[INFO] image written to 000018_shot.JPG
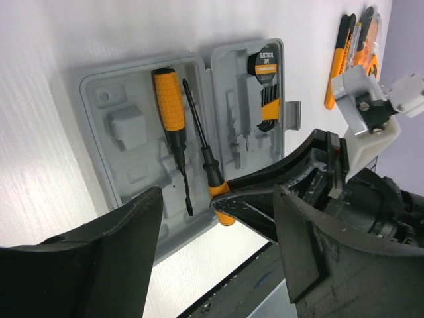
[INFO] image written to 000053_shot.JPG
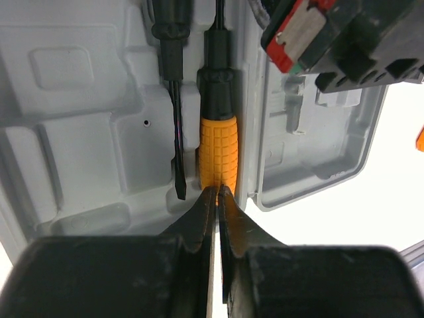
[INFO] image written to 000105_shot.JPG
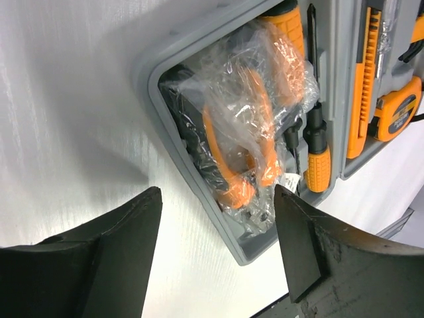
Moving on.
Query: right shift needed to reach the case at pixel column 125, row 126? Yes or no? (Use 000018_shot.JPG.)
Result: No
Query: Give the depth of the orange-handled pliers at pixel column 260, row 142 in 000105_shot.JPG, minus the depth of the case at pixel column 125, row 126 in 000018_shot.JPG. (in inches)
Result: -3.1 inches
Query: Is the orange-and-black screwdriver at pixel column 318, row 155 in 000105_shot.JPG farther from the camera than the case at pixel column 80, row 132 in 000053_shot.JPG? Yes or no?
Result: Yes
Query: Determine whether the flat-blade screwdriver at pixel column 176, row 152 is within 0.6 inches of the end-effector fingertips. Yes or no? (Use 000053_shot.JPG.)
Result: No
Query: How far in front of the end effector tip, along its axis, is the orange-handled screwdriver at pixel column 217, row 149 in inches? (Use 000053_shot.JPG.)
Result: 0.7 inches
